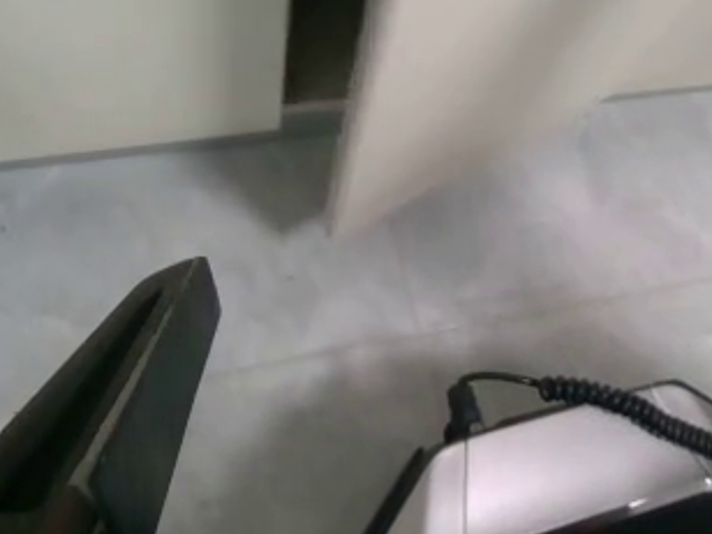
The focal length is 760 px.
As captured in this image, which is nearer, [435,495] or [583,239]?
[435,495]

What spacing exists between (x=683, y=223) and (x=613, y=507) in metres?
0.51

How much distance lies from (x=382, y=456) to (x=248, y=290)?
23.6cm

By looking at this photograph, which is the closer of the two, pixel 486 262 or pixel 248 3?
pixel 248 3

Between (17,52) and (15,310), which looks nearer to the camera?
(17,52)

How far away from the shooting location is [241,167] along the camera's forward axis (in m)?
0.91

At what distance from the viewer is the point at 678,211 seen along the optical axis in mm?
971

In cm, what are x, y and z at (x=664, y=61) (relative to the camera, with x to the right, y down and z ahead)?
(35.4, -23.5, 83.9)

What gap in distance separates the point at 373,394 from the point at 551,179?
14.49 inches

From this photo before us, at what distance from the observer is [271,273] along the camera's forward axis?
2.843 feet

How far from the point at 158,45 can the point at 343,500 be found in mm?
474

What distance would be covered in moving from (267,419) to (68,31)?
0.42 m

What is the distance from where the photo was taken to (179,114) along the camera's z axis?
73.3 cm

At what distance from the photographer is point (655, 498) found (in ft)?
1.95

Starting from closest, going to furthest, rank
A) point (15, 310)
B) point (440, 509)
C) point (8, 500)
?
1. point (8, 500)
2. point (440, 509)
3. point (15, 310)

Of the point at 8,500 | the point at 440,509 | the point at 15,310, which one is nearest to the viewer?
the point at 8,500

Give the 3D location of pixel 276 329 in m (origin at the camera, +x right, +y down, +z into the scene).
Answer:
(-0.085, 0.071, 0.846)

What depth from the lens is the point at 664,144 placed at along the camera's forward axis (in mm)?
1005

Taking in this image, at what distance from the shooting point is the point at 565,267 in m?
0.92

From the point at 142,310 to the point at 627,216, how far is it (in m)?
0.92

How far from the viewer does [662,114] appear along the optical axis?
102.3cm

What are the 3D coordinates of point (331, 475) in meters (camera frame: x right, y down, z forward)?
(-0.024, 0.223, 0.798)

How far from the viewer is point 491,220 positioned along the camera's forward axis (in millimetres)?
927
